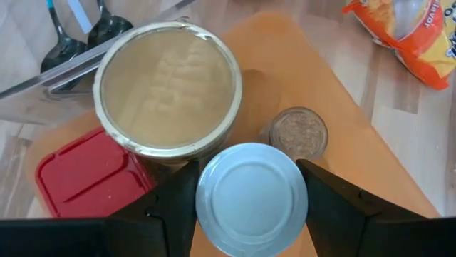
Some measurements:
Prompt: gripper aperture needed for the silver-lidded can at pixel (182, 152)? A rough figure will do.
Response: approximately 57mm

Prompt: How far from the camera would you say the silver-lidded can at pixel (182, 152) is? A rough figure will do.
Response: approximately 89mm

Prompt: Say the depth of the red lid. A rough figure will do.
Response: approximately 110mm

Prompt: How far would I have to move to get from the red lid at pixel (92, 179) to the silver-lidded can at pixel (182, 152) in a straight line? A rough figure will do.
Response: approximately 54mm

